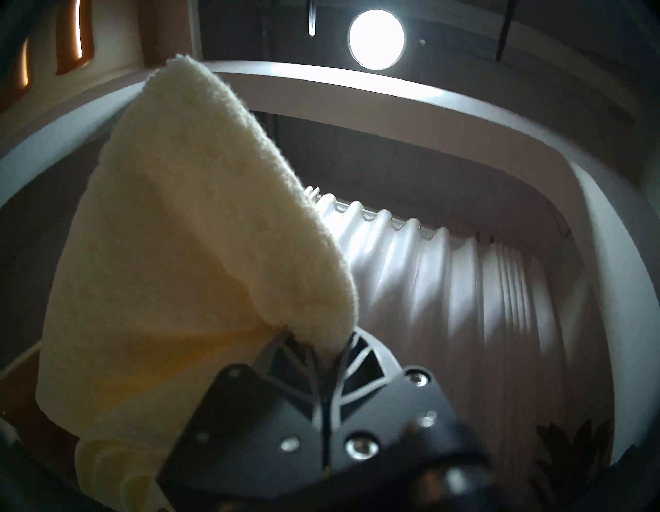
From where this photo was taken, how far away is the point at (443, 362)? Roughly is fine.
~118 cm
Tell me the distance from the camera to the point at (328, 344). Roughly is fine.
~9 cm
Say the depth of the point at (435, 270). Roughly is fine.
~160 cm
